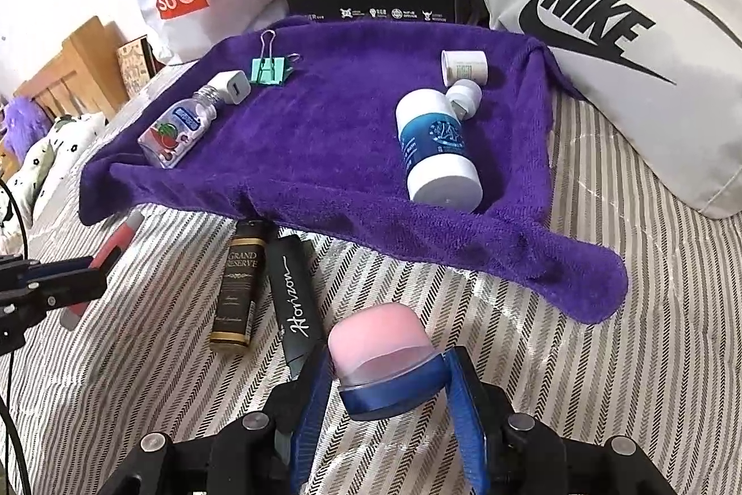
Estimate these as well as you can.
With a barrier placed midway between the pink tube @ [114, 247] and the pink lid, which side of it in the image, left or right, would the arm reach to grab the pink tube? Left.
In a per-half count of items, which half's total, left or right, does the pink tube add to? Left.
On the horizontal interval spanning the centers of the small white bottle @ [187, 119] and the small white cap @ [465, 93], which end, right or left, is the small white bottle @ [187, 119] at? Left.
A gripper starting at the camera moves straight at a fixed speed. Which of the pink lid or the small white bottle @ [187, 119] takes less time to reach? The pink lid.
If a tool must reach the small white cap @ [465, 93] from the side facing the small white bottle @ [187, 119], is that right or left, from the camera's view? Left.
